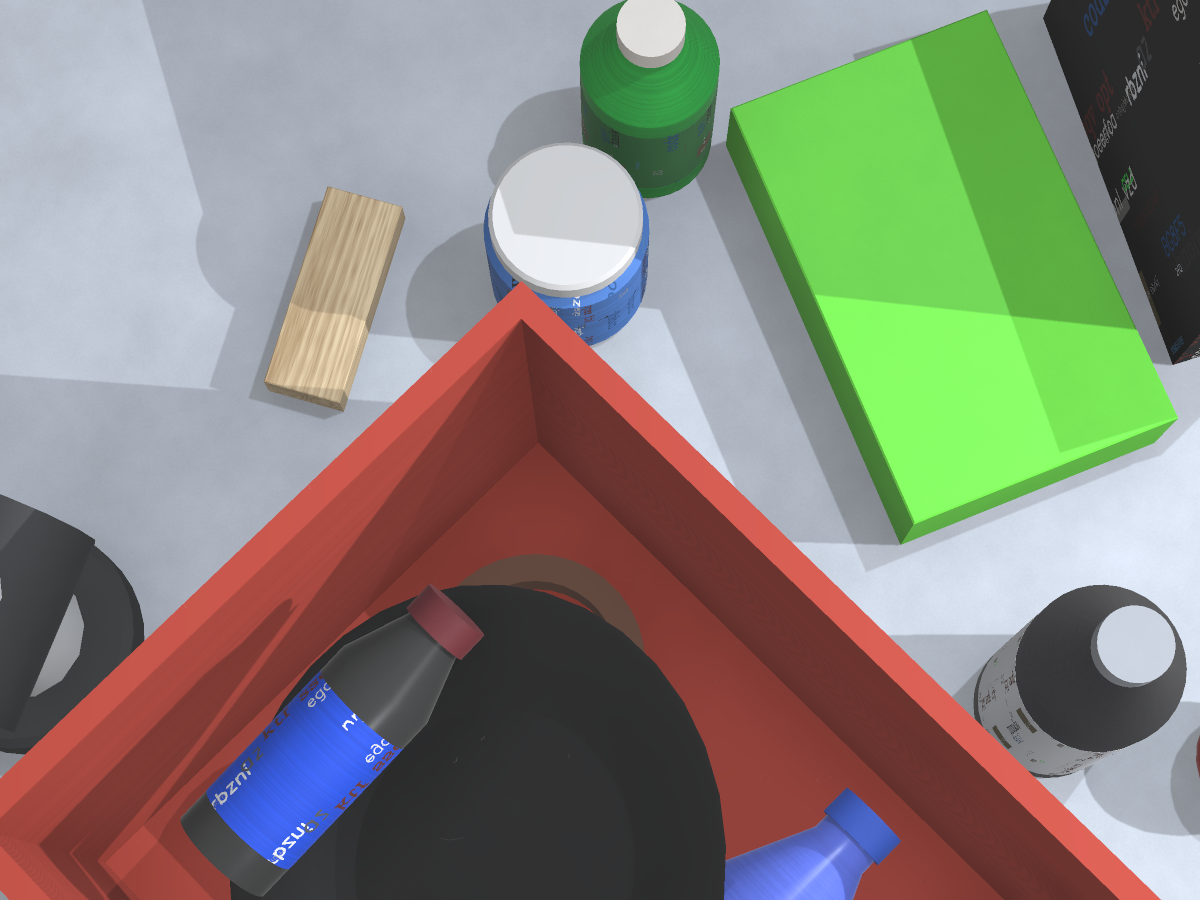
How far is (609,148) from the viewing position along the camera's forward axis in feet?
3.733

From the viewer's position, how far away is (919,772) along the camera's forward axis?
1.030m

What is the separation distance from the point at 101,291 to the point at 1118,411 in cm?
48.5

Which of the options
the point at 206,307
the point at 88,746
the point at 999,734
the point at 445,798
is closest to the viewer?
the point at 88,746

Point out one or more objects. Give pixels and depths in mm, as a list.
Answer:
- box [946, 276]: 1126 mm
- jar [570, 237]: 1086 mm

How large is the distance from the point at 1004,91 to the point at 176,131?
40.1 cm

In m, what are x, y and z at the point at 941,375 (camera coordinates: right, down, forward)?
(0.156, -0.034, 1.116)

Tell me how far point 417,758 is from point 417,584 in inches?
6.30

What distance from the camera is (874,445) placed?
44.09 inches

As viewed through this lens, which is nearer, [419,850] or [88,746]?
[88,746]

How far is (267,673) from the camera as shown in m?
1.082

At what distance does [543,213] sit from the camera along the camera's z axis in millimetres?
1089

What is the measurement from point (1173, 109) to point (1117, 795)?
31.4 centimetres

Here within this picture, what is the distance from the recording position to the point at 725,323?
3.860 ft

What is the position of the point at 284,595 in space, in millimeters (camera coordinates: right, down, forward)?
(-128, 59, 993)

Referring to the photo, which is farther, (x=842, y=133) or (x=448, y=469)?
(x=842, y=133)

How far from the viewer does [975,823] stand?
101.8 centimetres

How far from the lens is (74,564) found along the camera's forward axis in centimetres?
102.1
